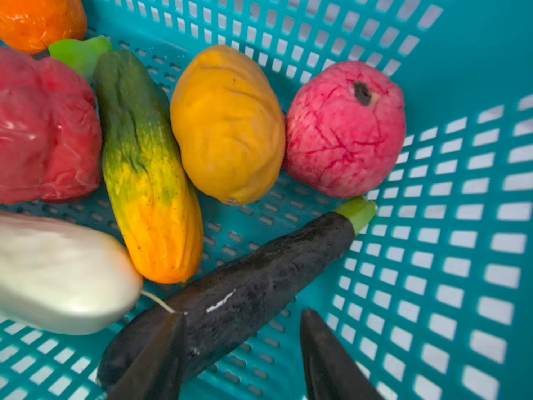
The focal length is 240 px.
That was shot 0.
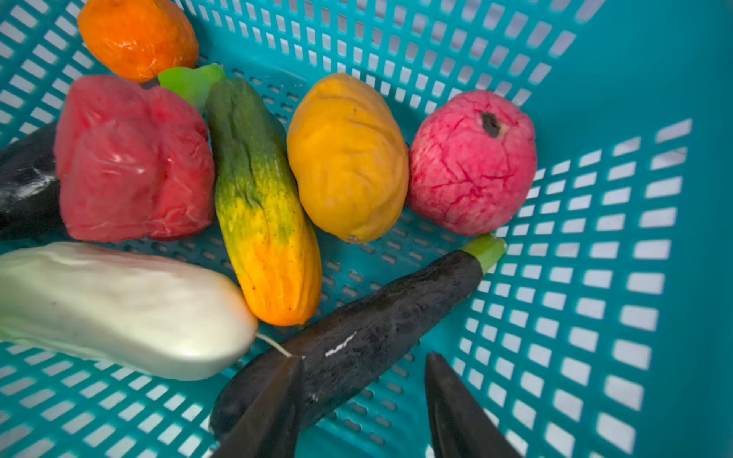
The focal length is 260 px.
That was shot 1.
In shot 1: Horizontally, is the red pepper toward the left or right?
Left
